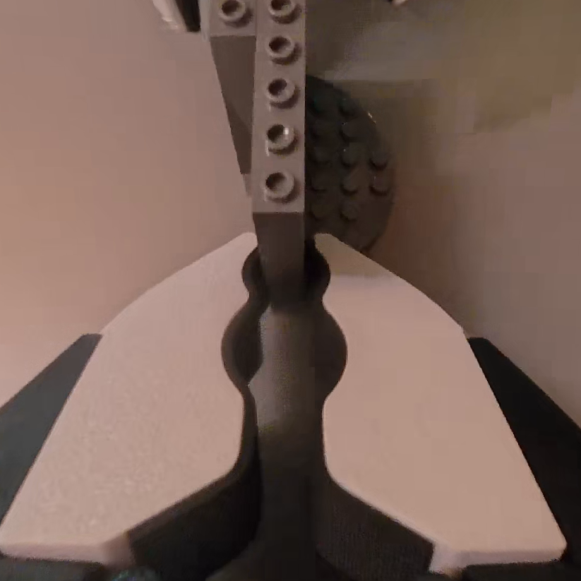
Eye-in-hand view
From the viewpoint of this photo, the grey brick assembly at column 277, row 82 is 89mm away.
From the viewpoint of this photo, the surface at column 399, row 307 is 101mm away.
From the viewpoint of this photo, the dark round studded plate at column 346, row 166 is 154mm away.
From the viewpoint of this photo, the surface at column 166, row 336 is 93mm away.
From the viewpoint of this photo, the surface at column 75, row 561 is 62mm away.
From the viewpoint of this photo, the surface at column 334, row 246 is 120mm away.
